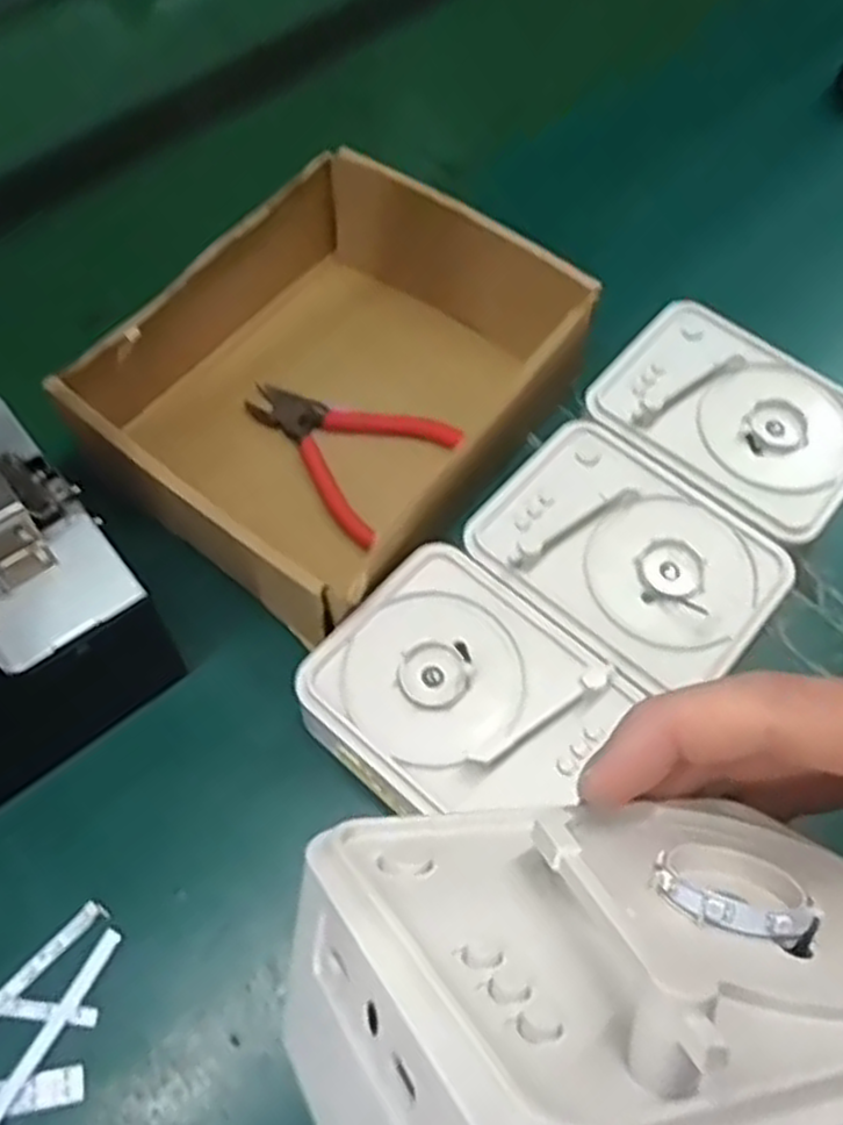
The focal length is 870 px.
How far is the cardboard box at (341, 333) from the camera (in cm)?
43.8
